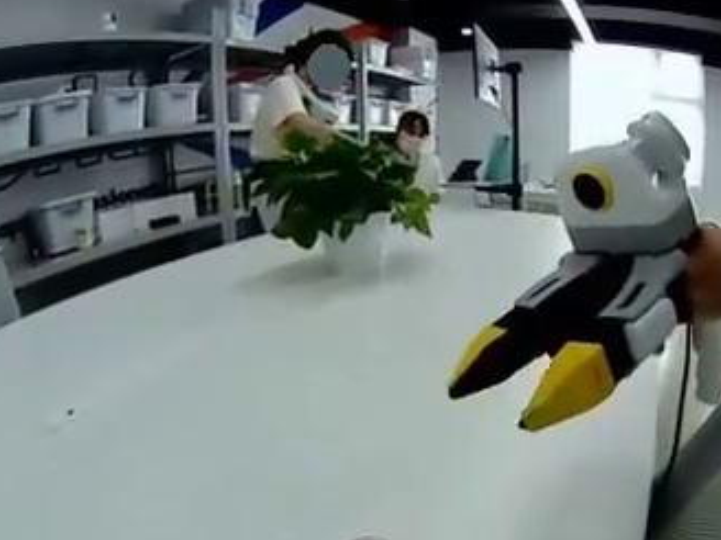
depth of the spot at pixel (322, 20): 388.2 cm
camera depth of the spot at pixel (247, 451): 39.2 cm
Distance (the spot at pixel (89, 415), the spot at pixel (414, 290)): 57.1 cm
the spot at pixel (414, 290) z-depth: 83.3 cm
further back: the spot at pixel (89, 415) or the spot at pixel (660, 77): the spot at pixel (660, 77)
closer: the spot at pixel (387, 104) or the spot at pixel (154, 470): the spot at pixel (154, 470)
